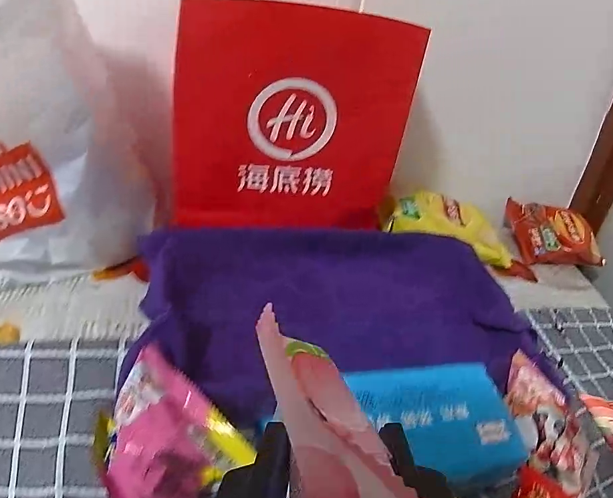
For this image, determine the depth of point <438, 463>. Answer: 0.208 m.
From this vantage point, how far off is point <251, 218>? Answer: 0.436 m.
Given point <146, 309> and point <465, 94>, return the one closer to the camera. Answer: Point <146, 309>.
